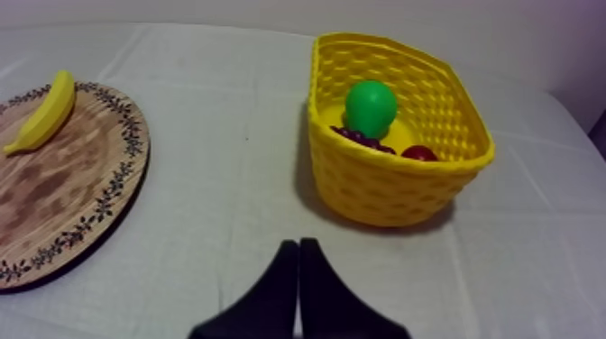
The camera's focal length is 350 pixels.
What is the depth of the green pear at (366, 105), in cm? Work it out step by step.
Real size ≈ 6.1 cm
Edge pixels: (346, 96), (394, 119)
Apparent size = √((394 - 346)² + (119 - 96)²) = 53 px
Distance = focal length × real size / apparent size = 350 × 6.1 / 53 = 40.3 cm
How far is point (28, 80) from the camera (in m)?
0.395
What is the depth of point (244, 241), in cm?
29.9
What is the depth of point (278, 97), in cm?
45.6
